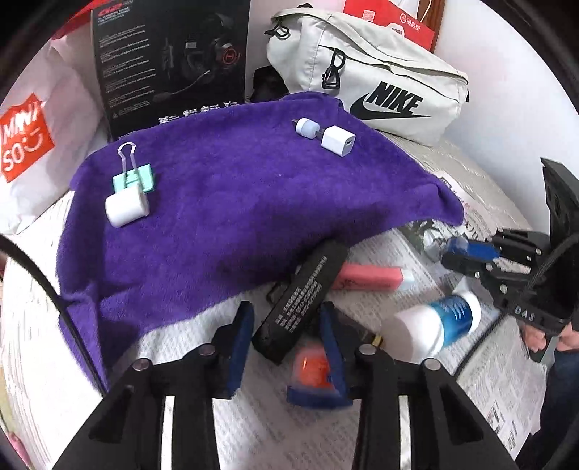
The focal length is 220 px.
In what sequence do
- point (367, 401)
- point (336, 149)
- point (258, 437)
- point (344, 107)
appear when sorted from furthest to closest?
point (344, 107), point (336, 149), point (258, 437), point (367, 401)

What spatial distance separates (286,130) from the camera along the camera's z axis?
0.255m

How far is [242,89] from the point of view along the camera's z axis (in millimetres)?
266

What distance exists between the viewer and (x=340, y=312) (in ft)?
0.428

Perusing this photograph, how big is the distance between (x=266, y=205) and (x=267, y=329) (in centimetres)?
10.3

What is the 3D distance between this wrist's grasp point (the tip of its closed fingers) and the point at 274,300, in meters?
0.008

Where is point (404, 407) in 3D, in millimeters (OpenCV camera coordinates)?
(77, 101, 101)

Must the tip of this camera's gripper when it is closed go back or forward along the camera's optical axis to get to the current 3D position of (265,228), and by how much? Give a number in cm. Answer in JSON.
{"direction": "forward", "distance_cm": 3.4}

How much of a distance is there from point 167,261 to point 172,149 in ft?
0.489

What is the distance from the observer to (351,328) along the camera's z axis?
9.4cm

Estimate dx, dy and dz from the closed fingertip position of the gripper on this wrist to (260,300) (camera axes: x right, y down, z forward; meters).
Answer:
(-0.016, -0.003, 0.008)

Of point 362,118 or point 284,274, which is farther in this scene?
point 362,118

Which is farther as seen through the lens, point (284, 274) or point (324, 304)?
point (284, 274)

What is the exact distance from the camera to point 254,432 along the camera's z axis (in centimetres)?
9.3

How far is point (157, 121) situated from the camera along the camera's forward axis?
9.29 inches

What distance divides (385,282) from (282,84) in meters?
0.382

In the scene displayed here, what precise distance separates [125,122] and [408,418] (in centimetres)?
42.5

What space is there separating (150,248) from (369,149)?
0.825ft

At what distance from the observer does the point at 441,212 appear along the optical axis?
0.192m

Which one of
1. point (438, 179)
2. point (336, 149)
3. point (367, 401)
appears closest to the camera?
point (367, 401)

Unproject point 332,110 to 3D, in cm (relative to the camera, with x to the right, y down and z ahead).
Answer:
(6.4, -19.1, 25.5)

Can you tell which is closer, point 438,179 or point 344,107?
point 438,179

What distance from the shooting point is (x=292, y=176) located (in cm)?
20.2

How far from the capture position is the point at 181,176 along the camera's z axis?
7.51 inches

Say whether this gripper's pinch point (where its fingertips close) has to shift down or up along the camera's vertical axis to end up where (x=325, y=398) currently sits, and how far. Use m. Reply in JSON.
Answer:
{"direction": "down", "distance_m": 0.039}

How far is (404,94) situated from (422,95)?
0.038 m

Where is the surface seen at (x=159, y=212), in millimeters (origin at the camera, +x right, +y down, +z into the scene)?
(-106, -32, 164)
